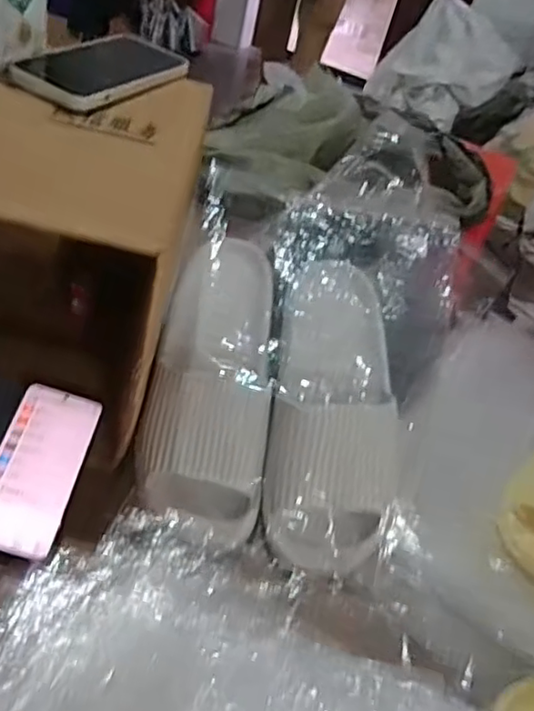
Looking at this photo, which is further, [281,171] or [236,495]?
[281,171]

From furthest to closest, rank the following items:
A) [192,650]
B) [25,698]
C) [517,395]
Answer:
1. [517,395]
2. [192,650]
3. [25,698]

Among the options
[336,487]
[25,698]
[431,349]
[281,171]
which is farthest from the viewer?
[281,171]

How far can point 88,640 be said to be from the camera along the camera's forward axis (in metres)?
0.371

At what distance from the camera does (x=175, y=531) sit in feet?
1.577

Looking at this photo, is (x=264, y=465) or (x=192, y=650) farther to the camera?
(x=264, y=465)

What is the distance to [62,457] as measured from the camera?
0.523 metres

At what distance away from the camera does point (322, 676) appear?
0.405m

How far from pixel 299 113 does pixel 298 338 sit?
802 millimetres

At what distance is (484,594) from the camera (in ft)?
1.860

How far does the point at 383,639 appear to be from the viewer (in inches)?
18.47

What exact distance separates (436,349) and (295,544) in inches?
12.90

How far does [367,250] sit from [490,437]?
26.89 inches

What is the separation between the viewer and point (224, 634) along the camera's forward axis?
409 mm

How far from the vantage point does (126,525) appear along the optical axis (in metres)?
0.474

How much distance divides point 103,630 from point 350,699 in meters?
0.170

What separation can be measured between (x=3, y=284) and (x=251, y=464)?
1.290ft

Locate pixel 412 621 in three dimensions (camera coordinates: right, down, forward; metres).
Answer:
(0.115, 0.213, 0.488)

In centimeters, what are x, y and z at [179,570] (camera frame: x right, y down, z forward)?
(-6.7, 16.4, 45.0)

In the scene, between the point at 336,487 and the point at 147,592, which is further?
the point at 336,487

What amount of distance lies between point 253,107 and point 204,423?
39.91 inches

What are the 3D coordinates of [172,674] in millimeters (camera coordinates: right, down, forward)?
(-61, 207, 378)

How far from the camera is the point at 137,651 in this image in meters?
0.380
